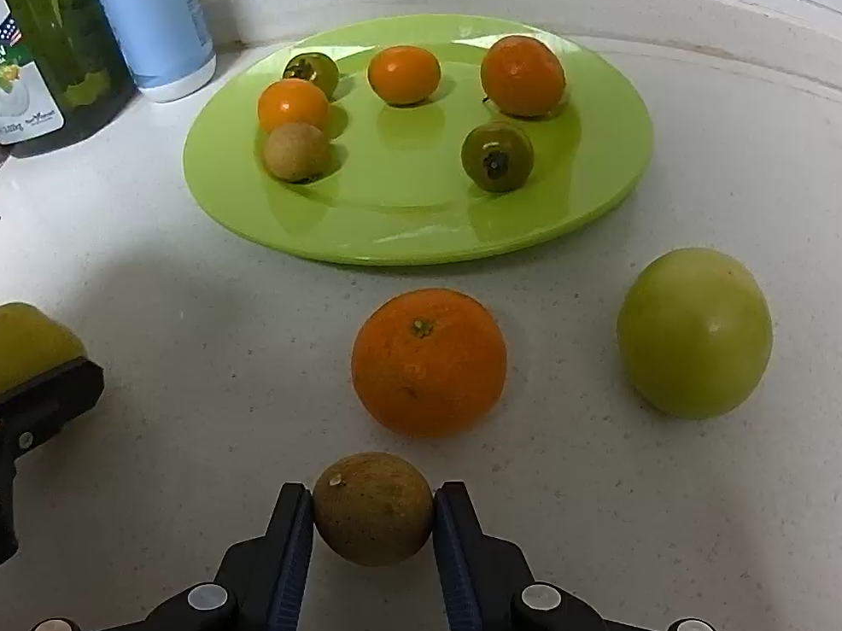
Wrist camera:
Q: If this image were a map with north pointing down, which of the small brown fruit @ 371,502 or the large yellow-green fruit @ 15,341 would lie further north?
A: The small brown fruit
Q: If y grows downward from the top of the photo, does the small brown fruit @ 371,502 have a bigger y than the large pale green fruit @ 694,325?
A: Yes
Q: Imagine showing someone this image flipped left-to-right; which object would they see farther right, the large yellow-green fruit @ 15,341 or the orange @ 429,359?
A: The large yellow-green fruit
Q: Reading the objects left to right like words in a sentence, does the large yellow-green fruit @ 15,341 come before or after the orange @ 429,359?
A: Before
